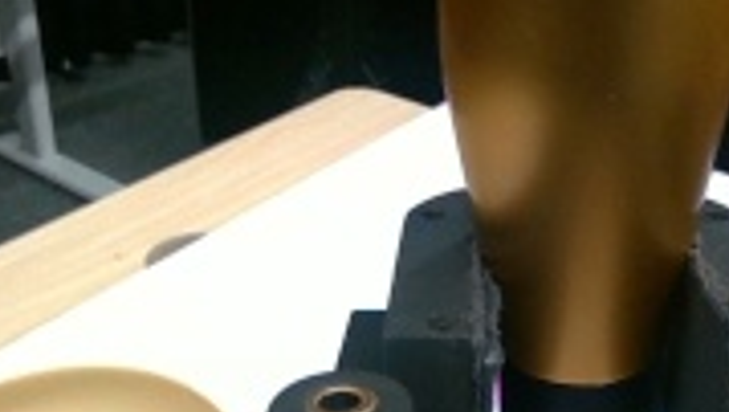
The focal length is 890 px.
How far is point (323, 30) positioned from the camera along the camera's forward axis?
5.043 ft

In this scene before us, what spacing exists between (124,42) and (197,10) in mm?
787

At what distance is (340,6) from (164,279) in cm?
112.4

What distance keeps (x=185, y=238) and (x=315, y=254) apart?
3.28 inches

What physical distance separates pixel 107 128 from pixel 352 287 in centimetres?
174.1

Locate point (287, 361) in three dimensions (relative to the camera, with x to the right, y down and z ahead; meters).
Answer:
(-0.031, 0.065, 0.379)

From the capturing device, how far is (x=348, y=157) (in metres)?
0.539

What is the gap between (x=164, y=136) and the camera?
204.8 centimetres

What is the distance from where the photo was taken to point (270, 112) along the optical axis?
5.422ft

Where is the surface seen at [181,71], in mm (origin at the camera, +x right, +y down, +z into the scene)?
(-458, -344, 2354)

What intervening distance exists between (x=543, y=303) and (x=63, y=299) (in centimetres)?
40.1

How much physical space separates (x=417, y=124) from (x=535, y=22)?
0.514m

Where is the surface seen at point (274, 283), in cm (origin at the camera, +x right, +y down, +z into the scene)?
(-4.0, 3.6, 42.7)

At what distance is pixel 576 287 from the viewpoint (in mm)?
82

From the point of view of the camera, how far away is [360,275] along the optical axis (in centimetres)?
43.4

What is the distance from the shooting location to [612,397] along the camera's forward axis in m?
0.087

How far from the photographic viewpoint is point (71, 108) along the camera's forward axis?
7.043ft

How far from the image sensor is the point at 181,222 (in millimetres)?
510
